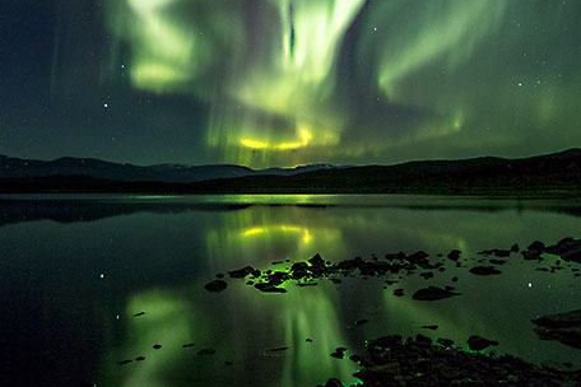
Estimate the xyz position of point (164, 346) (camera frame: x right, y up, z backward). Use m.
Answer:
(-3.85, -4.74, -14.08)

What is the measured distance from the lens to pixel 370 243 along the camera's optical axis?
33.9m

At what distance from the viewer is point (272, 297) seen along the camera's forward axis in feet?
61.7

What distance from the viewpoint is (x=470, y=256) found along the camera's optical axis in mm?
26062

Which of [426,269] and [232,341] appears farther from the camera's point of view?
[426,269]

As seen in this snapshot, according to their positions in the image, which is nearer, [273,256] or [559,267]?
[559,267]

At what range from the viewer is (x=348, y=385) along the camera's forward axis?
10.1m

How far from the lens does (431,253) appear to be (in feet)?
91.4

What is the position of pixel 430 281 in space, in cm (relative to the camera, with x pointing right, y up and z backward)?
(687, -423, -1999)

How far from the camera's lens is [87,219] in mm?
65838

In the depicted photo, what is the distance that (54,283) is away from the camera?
80.5 feet

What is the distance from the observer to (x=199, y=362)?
12.7 meters

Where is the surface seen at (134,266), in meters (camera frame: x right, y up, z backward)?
(-9.93, -4.57, -28.42)

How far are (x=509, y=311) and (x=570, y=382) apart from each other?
19.7 feet

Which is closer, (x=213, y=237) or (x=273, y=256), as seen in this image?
(x=273, y=256)

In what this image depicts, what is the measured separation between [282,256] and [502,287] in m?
15.2

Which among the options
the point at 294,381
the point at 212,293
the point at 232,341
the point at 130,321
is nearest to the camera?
the point at 294,381

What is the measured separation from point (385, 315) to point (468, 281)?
21.9 feet

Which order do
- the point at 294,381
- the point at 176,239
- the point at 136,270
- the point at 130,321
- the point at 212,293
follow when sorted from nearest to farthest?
the point at 294,381, the point at 130,321, the point at 212,293, the point at 136,270, the point at 176,239

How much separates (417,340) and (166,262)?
68.7 feet

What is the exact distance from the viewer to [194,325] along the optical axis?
16.0 metres

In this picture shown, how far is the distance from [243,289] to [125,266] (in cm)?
1161

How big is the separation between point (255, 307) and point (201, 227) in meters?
34.8
